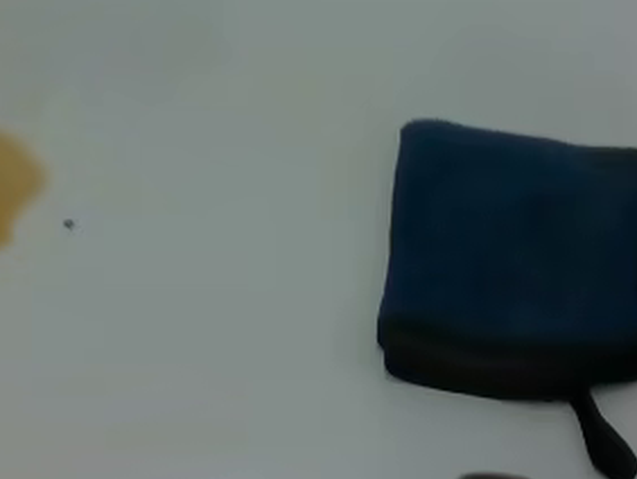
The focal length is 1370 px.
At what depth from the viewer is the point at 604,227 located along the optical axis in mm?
554

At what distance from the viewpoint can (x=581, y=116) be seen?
0.61 m

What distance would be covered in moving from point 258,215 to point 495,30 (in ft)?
0.48

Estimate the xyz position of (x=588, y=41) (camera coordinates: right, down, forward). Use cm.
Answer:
(12.2, -9.0, 62.9)

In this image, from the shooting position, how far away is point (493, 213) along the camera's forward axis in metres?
0.56

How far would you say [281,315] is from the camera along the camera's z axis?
55.4 centimetres

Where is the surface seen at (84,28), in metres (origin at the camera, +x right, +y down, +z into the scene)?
(-0.109, -0.099, 0.636)

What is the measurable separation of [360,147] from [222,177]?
62 millimetres

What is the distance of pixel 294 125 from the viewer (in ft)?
1.98

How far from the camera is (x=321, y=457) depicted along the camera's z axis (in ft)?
1.71

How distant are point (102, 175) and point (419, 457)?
0.18 m

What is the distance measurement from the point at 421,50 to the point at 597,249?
0.14m

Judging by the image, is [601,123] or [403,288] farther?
[601,123]

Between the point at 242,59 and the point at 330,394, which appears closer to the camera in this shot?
the point at 330,394

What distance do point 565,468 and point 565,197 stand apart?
11.0 cm

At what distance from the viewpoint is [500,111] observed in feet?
2.00

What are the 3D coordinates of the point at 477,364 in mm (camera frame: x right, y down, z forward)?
(60, 47, 527)

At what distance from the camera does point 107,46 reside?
0.63 metres

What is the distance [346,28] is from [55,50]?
0.14 metres

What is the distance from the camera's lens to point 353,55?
2.054ft

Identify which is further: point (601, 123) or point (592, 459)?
point (601, 123)
